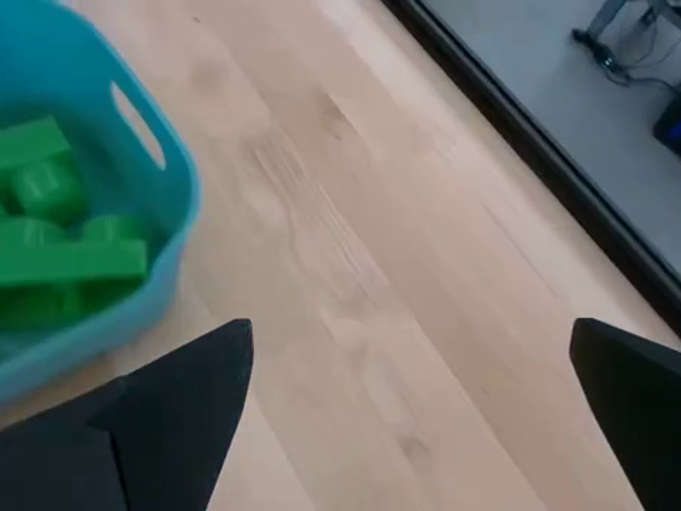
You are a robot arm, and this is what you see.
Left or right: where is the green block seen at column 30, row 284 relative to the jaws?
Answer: My answer: left.
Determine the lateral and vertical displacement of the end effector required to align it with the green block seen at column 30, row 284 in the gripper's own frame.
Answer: You'd move 0.150 m left and 0.021 m down.
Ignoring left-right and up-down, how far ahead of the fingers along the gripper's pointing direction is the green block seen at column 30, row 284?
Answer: Approx. 0.076 m.
